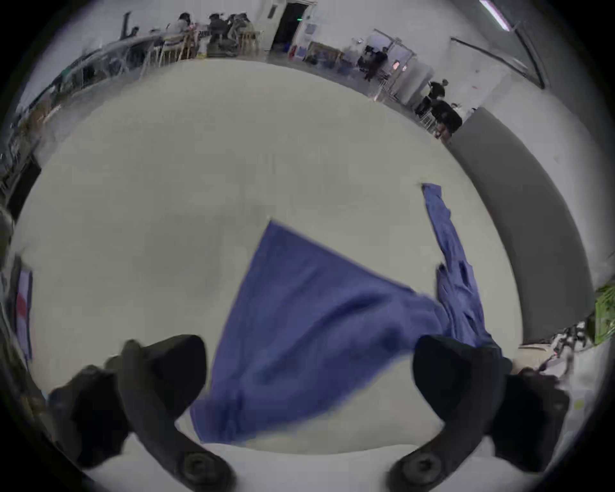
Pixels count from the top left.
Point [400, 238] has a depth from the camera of 313 millimetres.
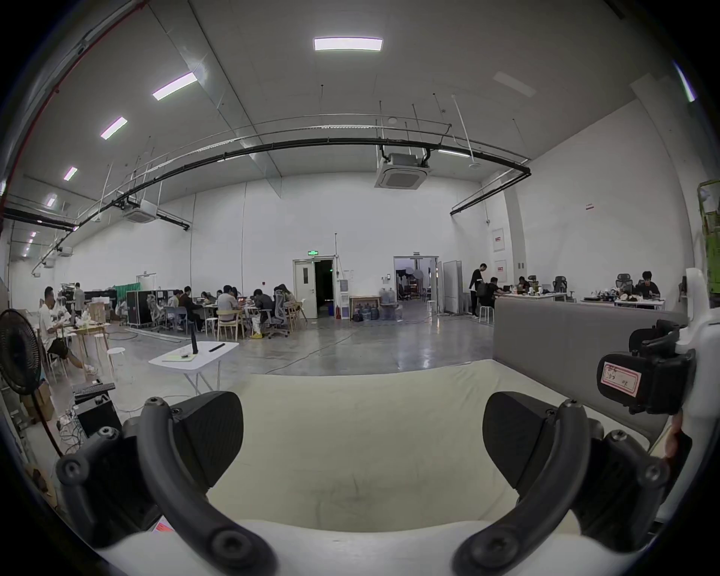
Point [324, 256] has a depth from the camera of 7204 millimetres.
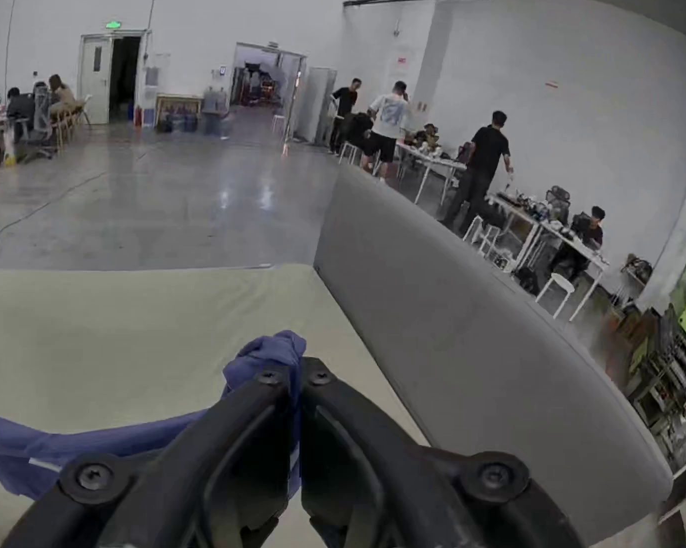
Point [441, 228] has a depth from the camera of 732 millimetres.
